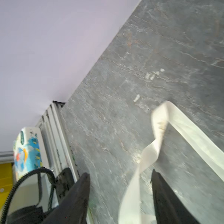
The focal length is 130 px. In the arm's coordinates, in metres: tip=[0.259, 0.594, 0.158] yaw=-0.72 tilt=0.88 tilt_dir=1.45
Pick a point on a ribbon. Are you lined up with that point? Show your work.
Ribbon: pixel (191, 135)
Going straight down, the gripper lands at: (166, 156)
Gap right in the image ≈ 0.040 m
Gap up in the image ≈ 0.031 m
Image right, in the arm's axes = (cos(yaw), sin(yaw)) = (cos(-0.72), sin(-0.72)) = (0.752, -0.659)
Image up, in the arm's axes = (-sin(yaw), cos(yaw)) = (0.659, 0.752)
Move = gap right × image right + gap up × image up = 0.040 × (0.752, -0.659) + 0.031 × (0.659, 0.752) = (0.051, -0.003) m
Goal = tip + move = (0.259, 0.594) + (0.051, -0.003) = (0.310, 0.591) m
Length of the move = √(0.051² + (-0.003)²) = 0.051 m
Lined up (within 0.02 m)? 0.051 ≥ 0.02, so no
